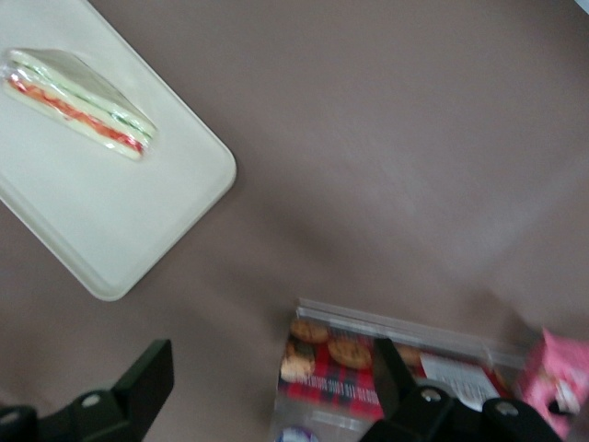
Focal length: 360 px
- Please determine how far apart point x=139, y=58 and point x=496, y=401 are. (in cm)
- Roughly 48.4 cm.
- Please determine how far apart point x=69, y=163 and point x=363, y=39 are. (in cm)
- Roughly 39.7 cm.
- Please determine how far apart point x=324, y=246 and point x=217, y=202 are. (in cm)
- Roughly 14.4 cm.
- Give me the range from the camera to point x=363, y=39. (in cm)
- Roughly 40.2 cm.
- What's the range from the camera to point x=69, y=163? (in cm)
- Roughly 45.6 cm.
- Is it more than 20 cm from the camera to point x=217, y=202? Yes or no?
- Yes.
